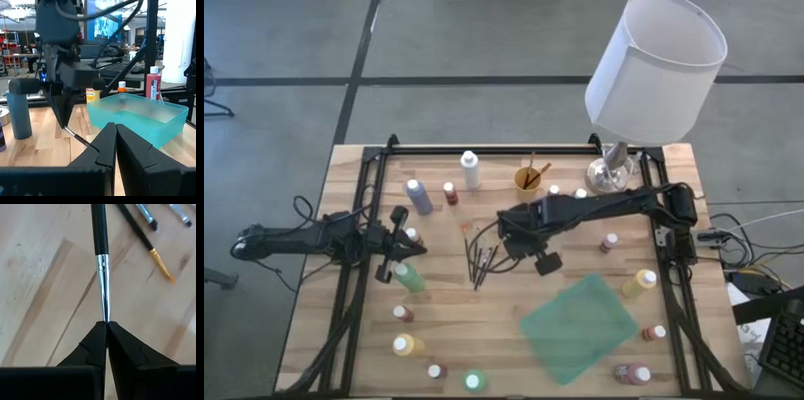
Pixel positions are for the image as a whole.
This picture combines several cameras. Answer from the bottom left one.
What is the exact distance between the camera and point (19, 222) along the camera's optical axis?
162mm

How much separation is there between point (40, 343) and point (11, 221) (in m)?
0.124

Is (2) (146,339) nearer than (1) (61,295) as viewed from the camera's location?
No

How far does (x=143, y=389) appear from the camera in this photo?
0.053m

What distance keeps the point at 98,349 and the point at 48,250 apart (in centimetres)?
13.2

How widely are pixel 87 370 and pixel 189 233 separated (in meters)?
0.208

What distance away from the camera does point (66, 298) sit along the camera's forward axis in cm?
18.4

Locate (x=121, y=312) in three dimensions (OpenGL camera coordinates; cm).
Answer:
(2.6, -1.1, -19.9)

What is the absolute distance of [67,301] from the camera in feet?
0.608

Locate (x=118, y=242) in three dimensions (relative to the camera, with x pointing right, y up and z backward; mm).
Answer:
(21, 61, -182)

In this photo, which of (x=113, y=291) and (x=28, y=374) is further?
(x=113, y=291)

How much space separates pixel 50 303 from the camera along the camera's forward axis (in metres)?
0.182

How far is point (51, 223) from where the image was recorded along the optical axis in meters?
0.167

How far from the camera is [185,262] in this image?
200mm

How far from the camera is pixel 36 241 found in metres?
0.168

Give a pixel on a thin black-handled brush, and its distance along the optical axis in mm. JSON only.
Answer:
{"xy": [99, 237], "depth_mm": 105}

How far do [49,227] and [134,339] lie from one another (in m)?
0.139
